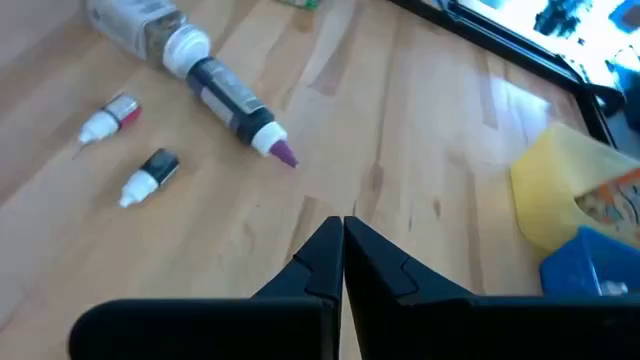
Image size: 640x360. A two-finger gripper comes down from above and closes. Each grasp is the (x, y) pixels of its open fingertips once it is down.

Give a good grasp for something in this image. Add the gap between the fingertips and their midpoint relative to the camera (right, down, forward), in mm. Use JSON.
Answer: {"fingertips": [[89, 113], [132, 138]], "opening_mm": 38, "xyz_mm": [-157, -40, 246]}

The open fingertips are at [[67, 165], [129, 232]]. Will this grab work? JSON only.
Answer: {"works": false, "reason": "slips"}

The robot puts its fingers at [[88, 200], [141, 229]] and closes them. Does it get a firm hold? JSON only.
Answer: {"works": false, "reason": "slips"}

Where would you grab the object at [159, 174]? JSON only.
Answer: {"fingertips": [[125, 169], [171, 198]]}

